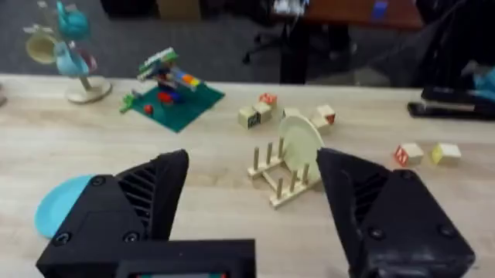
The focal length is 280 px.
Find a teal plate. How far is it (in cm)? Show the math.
Position in the image: (63, 205)
Endpoints: (38, 231), (75, 177)
Apparent size = √((75 - 38)² + (231 - 177)²) = 65 px
Actual size ≈ 9.8 cm
Depth = focal length · actual size / apparent size = 280 · 9.8 / 65 = 42.2 cm
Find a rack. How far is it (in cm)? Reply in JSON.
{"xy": [280, 184], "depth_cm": 43.1}
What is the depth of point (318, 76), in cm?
224.1
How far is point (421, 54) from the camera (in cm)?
250.6
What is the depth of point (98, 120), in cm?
60.6
